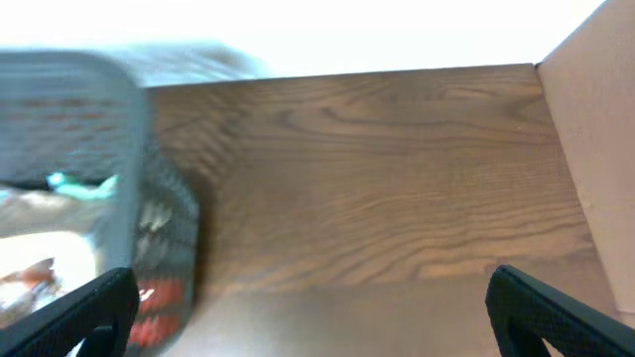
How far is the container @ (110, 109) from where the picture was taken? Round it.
About 12 in from the camera.
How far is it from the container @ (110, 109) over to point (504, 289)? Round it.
~13 in
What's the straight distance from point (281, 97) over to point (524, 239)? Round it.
Best guess: 18 in.
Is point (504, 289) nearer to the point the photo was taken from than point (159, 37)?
yes
